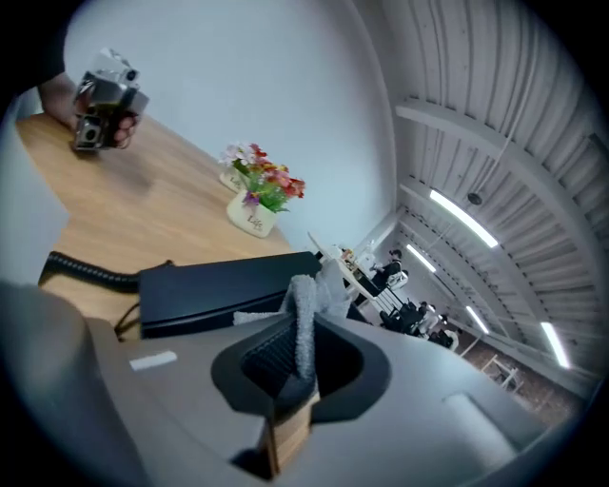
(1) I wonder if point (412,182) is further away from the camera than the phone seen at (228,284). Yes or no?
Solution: Yes
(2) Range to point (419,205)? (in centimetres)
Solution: 308.6 centimetres
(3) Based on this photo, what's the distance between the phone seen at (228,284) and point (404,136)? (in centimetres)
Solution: 297.1 centimetres
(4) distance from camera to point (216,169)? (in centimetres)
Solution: 54.6 centimetres
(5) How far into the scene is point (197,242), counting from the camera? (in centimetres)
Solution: 18.4 centimetres
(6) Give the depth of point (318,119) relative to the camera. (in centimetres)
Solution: 110.7 centimetres
